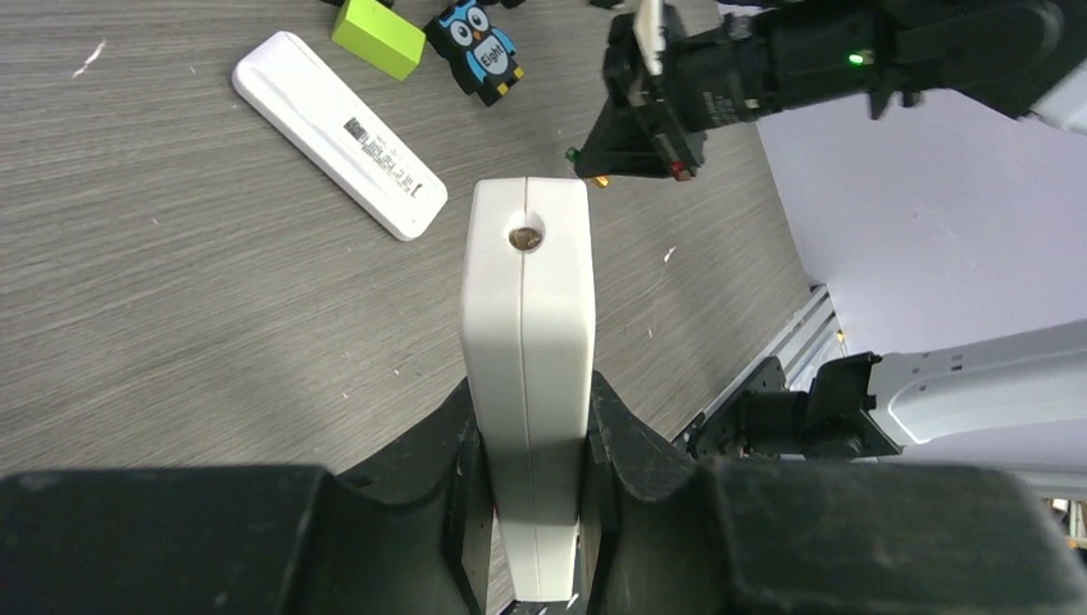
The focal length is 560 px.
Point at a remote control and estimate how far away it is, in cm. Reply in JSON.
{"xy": [528, 322], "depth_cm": 8.0}
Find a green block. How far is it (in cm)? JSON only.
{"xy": [381, 33], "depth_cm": 33.8}
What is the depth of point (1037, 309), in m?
0.625
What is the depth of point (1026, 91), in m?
0.254
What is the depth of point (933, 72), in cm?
26.5
